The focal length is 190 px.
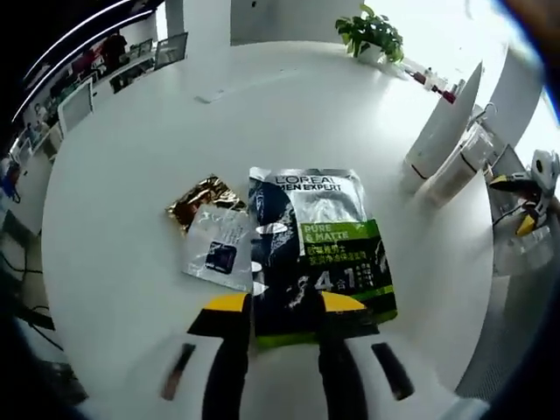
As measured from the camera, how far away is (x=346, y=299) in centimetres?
9.8

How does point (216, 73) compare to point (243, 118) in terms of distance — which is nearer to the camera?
point (243, 118)

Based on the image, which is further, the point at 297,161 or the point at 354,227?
the point at 297,161

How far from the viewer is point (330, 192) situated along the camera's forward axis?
0.574 ft

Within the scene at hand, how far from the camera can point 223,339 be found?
0.061 m

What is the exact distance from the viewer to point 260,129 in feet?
0.736

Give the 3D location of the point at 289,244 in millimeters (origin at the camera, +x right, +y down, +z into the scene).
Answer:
(5, 27, 143)

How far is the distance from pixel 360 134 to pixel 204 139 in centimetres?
22.0

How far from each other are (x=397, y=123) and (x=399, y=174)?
0.164 m

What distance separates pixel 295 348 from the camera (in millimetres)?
107

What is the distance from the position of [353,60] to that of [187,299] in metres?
1.021

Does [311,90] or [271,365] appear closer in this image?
[271,365]

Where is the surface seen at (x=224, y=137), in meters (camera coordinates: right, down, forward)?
(-0.074, -0.091, 0.212)

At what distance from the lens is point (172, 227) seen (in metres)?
0.146

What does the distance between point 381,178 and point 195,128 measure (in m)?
0.257

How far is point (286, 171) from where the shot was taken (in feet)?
0.612

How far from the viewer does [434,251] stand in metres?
0.151

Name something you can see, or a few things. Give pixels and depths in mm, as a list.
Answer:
- dark mask sachet [311, 249]: 142 mm
